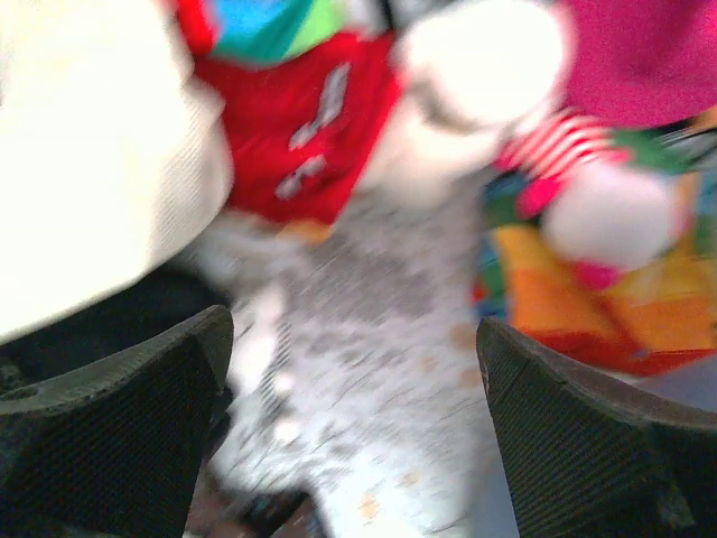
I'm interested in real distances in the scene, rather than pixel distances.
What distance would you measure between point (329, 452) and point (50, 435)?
0.335m

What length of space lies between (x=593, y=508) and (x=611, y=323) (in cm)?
39.1

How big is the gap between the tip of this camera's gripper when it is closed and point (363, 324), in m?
0.278

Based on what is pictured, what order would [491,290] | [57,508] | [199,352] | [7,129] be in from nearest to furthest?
1. [57,508]
2. [199,352]
3. [7,129]
4. [491,290]

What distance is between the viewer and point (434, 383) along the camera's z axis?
15.87 inches

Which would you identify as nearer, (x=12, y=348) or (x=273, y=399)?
(x=12, y=348)

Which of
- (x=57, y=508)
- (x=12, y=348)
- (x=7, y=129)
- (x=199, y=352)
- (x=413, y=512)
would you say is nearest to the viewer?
(x=57, y=508)

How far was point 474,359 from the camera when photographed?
1.359 feet

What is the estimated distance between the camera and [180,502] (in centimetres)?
11.2

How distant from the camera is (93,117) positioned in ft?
0.824

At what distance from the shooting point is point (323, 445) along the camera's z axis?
0.374m

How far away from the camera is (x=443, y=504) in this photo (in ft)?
1.178

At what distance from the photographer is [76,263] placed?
0.852 feet

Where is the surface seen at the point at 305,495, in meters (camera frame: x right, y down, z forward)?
(-0.044, 0.181, 0.355)

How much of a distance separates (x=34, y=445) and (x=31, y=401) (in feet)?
0.040

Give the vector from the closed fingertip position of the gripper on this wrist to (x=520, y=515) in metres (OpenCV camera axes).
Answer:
(0.043, 0.046, -0.039)

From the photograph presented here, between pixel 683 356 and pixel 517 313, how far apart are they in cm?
16.0

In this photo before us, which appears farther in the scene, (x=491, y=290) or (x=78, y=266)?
(x=491, y=290)

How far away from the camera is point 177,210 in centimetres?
27.4

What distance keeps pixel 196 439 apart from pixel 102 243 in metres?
0.191

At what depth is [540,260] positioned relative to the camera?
43.5cm

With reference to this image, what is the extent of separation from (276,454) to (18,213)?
25.6 cm

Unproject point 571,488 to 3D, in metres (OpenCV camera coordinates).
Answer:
(0.042, 0.042, 0.085)

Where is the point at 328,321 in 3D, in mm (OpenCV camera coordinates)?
(-29, 44, 424)

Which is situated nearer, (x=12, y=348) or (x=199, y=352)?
(x=199, y=352)

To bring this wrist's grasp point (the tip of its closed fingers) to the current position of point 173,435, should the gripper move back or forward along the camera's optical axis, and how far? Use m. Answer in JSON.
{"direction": "back", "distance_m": 0.044}

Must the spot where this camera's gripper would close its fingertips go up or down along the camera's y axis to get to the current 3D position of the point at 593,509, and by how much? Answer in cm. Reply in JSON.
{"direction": "down", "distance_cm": 2.7}
